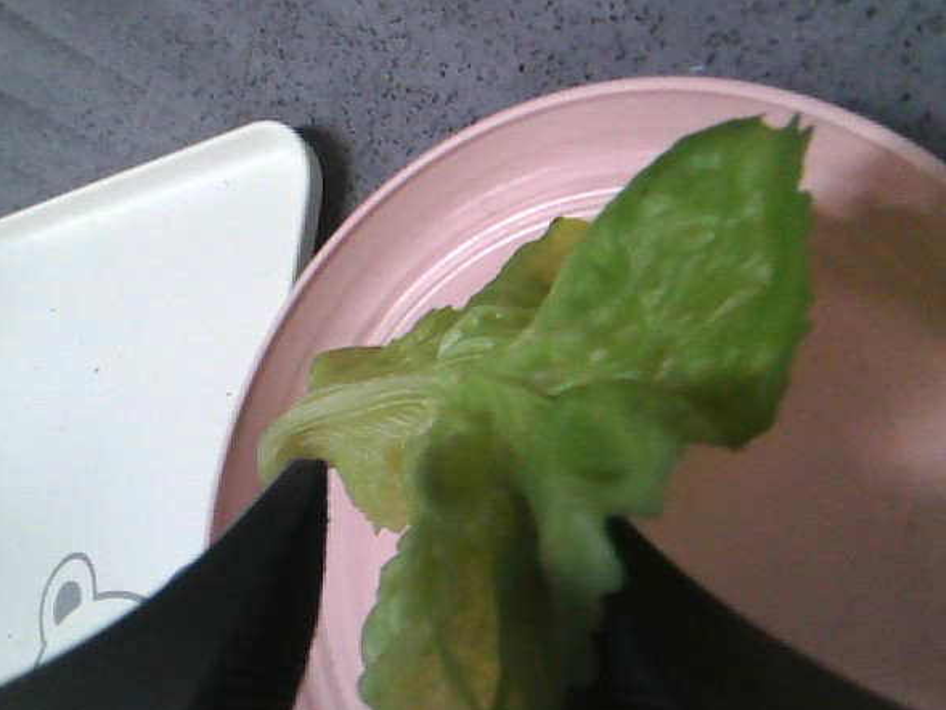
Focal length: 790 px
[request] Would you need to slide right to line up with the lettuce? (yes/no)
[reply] Yes
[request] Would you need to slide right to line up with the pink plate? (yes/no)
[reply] Yes
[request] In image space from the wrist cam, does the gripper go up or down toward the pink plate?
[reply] Down
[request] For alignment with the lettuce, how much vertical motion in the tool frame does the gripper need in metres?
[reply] Up by 0.021 meters
